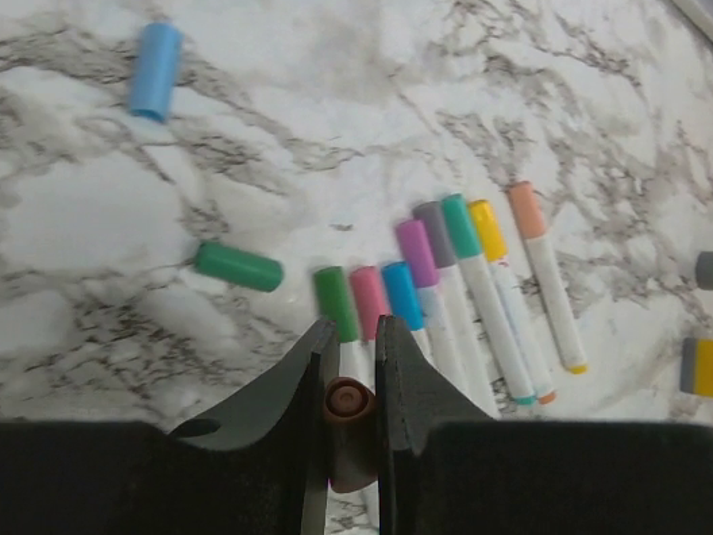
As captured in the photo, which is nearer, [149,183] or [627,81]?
[149,183]

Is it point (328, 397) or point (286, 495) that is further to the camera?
point (328, 397)

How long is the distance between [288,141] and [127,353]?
0.321 ft

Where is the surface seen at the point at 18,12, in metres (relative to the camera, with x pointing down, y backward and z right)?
(-0.076, -0.161, -0.101)

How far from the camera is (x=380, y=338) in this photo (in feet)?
0.406

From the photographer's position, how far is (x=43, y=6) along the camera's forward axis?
0.165m

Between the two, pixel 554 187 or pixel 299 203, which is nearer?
pixel 299 203

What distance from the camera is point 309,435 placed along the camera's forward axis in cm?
8.2

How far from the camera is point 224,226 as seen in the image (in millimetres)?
198

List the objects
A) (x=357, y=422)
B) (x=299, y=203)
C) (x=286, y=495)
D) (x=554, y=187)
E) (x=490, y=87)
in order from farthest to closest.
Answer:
1. (x=554, y=187)
2. (x=490, y=87)
3. (x=299, y=203)
4. (x=357, y=422)
5. (x=286, y=495)

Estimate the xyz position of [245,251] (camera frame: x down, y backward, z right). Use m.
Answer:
(-0.006, -0.195, -0.040)

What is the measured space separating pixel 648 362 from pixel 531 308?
0.144 metres

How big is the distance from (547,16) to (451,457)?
0.330m

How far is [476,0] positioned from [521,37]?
38mm

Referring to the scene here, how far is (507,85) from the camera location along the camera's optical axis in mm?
284

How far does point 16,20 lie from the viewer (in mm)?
161

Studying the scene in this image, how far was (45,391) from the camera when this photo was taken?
0.548 feet

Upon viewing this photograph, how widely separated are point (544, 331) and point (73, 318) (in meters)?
0.241

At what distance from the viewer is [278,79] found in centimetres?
20.8

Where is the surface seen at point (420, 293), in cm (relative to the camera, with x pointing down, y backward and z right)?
(1.2, -24.2, 3.0)

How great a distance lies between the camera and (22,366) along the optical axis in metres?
0.164

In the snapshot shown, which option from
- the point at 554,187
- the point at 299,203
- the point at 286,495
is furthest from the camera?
the point at 554,187

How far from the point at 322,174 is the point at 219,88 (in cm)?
5.1
